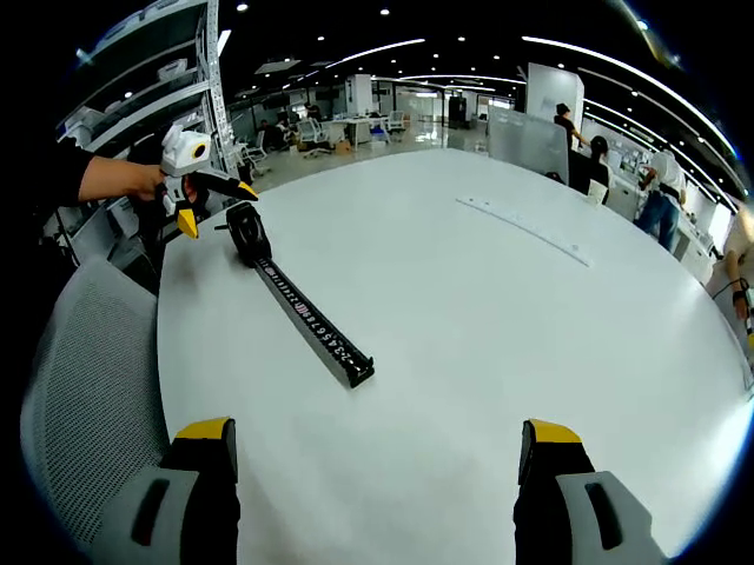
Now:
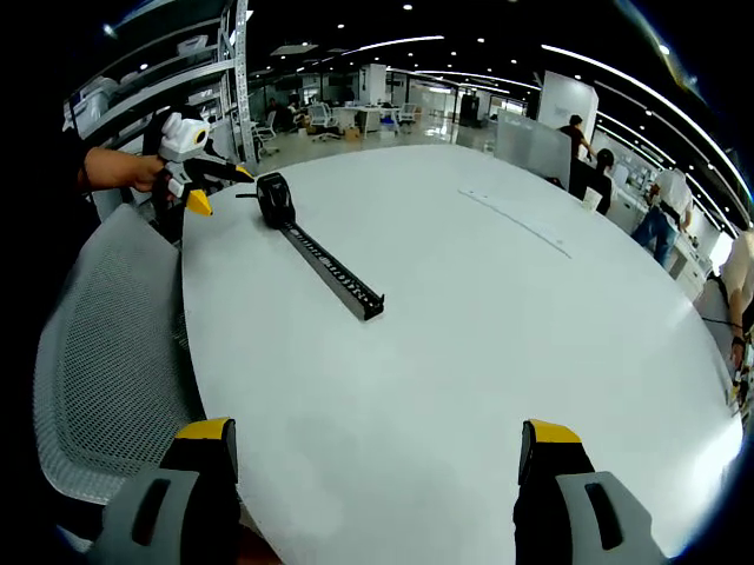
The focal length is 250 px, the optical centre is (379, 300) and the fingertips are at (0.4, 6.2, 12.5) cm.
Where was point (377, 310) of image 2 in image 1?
[366, 374]
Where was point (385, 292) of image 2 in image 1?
[376, 346]
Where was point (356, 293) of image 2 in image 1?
[339, 353]
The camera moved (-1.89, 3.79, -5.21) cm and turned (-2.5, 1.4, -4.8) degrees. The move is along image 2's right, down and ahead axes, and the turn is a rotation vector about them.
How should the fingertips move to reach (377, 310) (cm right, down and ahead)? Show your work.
Match in image 1: (366, 374)
Lens distortion: small
Without the rotation = (366, 374) rotated by (2.5, -1.4, 4.8) degrees = (354, 361)
Shift in y = 361 - 310 = 51 px
Pixels from centre = 361 - 300 = 61 px
Depth = (focal length * move down - pixels from centre * move ahead) / shift = (250 * 3.79 - 61 * (-5.21)) / 51 = (947.5 - (-317.81)) / 51 = 1265.31 / 51 = 24.8 cm
Right of the camera = (x - centre x) * depth / focal length = (377 - 379) * 24.8 / 250 = -0.2 cm
Down from the camera = (y - centre y) * depth / focal length = (310 - 300) * 24.8 / 250 = 1.0 cm
Offset = (right, down, depth) - fingertips = (-0.2, 1.0, 24.8) - (0.4, 6.2, 12.5) = (-0.6, -5.2, 12.3) cm
Between the fingers? no
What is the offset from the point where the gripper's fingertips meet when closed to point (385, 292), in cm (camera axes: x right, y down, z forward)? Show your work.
Match in image 1: (376, 346)
Lens distortion: small
Without the rotation = (376, 346) rotated by (2.5, -1.4, 4.8) degrees = (367, 334)
Shift in y = 334 - 292 = 42 px
Pixels from centre = 334 - 300 = 34 px
Depth = (focal length * move down - pixels from centre * move ahead) / shift = (250 * 3.79 - 34 * (-5.21)) / 42 = (947.5 - (-177.14)) / 42 = 1124.64 / 42 = 26.8 cm
Right of the camera = (x - centre x) * depth / focal length = (385 - 379) * 26.8 / 250 = 0.6 cm
Down from the camera = (y - centre y) * depth / focal length = (292 - 300) * 26.8 / 250 = -0.9 cm
Offset = (right, down, depth) - fingertips = (0.6, -0.9, 26.8) - (0.4, 6.2, 12.5) = (0.2, -7.1, 14.3) cm
Between the fingers? no
